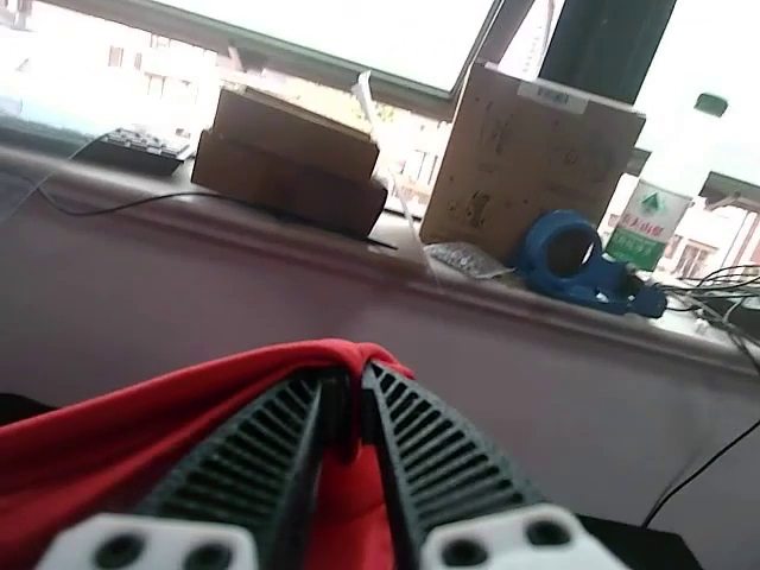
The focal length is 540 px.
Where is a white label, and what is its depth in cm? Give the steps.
Position in the image: (552, 97)
Edge pixels: (519, 88), (585, 107)
Span in the image = √((585 − 519)² + (107 − 88)²) = 69 px
True span ≈ 7.1 cm
Depth = focal length × true span / span in the image = 540 × 7.1 / 69 = 55.6 cm
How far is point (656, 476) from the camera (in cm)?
68.3
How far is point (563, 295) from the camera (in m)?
0.601
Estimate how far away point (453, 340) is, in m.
0.618
